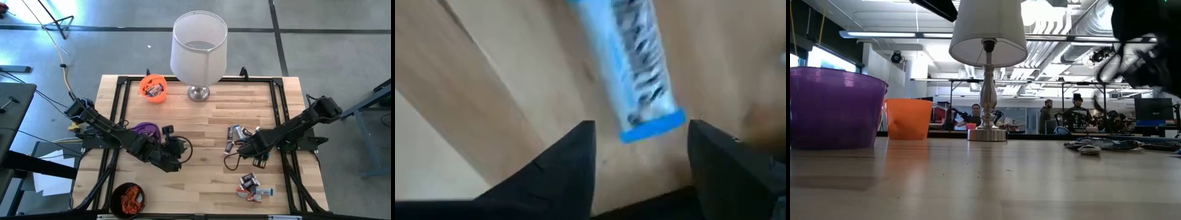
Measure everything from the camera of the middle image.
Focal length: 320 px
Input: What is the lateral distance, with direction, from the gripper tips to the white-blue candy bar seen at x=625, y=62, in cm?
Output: 0.7 centimetres left
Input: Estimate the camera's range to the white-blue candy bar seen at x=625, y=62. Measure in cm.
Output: approx. 13.9 centimetres
